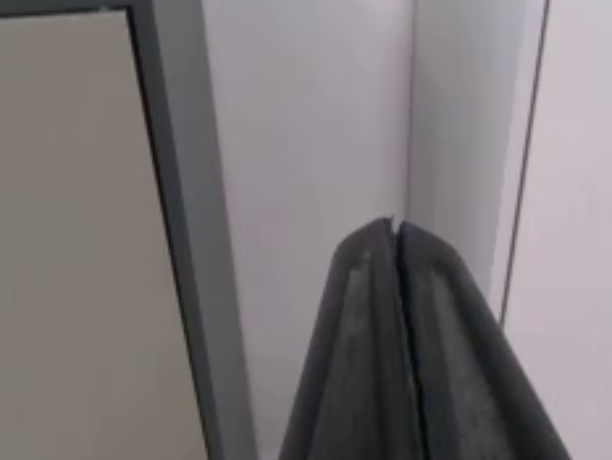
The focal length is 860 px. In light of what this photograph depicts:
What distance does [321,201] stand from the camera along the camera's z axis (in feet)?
2.433

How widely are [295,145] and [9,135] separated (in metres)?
0.325

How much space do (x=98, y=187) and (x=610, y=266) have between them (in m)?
0.277

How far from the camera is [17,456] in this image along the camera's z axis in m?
0.533

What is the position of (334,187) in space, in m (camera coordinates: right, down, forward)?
(0.025, -0.035, 0.735)

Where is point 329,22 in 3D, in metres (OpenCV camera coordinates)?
(0.018, -0.155, 0.656)

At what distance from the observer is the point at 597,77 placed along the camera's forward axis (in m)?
0.402

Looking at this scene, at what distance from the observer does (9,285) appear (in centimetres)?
46.0

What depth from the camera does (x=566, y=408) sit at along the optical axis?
53.9 cm

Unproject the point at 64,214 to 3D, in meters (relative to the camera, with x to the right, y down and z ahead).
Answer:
(-0.122, -0.007, 0.437)

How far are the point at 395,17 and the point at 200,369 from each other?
1.035 feet

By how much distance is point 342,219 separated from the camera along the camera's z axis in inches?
29.67

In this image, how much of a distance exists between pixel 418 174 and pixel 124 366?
0.282 metres

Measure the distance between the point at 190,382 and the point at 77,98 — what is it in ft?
0.615

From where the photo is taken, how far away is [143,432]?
0.527 m

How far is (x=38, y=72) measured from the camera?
15.54 inches

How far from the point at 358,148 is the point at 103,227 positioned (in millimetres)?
315

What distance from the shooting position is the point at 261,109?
2.259 feet
